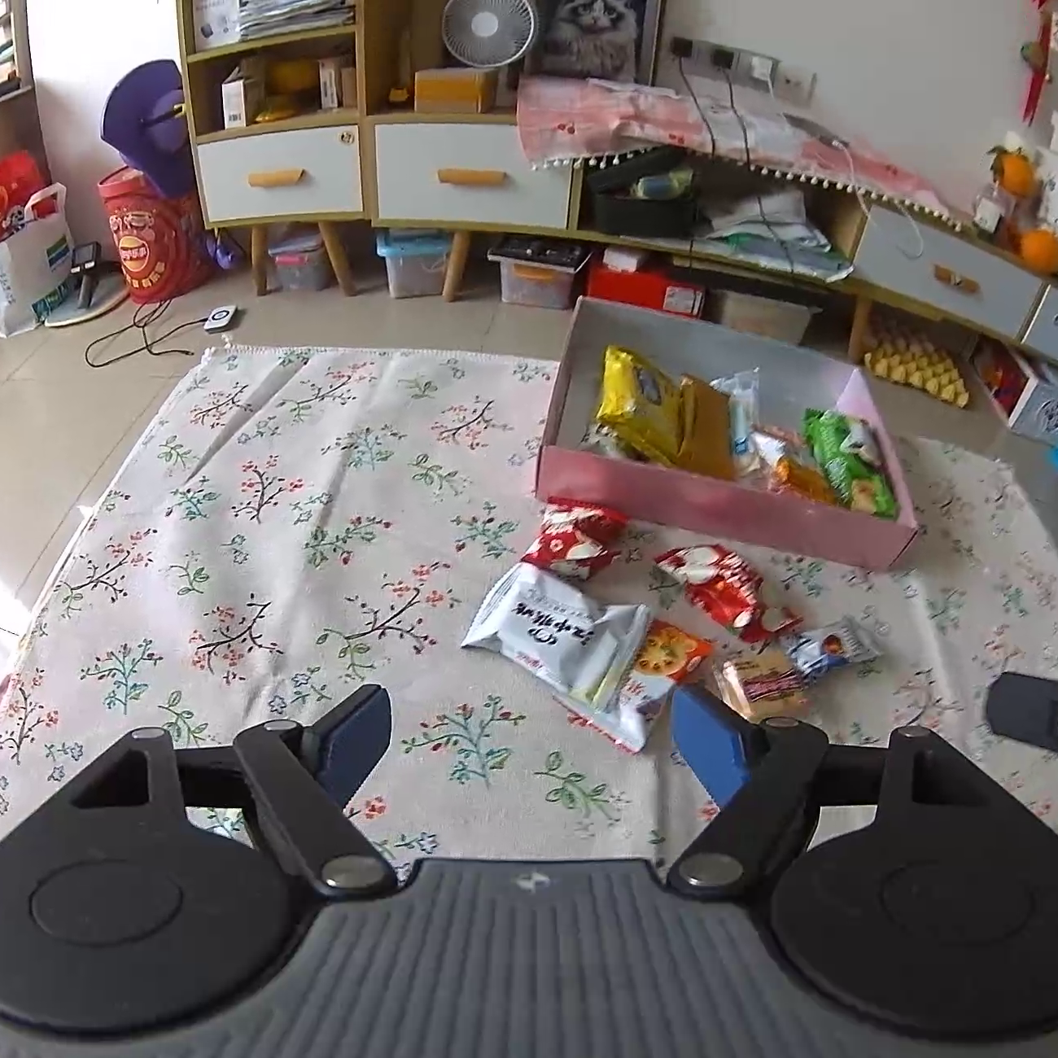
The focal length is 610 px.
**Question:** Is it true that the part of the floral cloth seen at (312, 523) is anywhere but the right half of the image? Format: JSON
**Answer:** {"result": "yes"}

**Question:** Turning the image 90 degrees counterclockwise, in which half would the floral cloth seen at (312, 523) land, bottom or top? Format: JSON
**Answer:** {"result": "bottom"}

